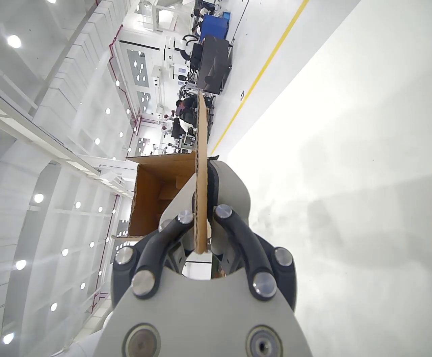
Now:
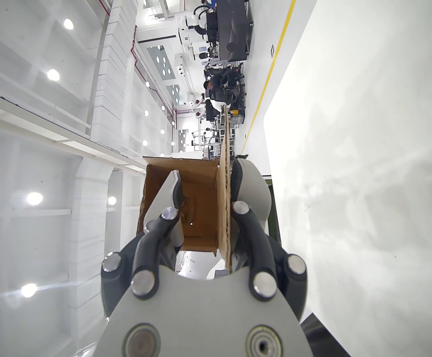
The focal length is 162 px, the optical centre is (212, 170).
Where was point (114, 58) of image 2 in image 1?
[89, 47]
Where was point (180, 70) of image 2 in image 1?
[155, 81]
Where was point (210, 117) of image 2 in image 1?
[175, 134]
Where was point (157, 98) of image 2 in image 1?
[124, 100]
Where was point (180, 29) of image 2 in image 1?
[167, 47]
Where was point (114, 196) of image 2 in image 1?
[43, 193]
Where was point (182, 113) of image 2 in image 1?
[147, 122]
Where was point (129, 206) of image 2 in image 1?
[59, 208]
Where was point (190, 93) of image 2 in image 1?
[160, 105]
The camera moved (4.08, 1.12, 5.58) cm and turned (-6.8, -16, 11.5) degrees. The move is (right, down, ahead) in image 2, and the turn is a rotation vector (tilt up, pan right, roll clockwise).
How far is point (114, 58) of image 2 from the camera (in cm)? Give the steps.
In image 1: (89, 47)
Lens distortion: too large to triangulate
Depth ≈ 438.6 cm
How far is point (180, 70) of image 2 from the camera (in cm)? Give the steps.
In image 1: (155, 81)
Lens distortion: small
Corrected for the turn = (155, 81) rotated by (6.8, 16, -11.5) degrees = (182, 71)
Shift in x = 182 - 180 = 2 px, too small to triangulate
Depth ≈ 617.5 cm
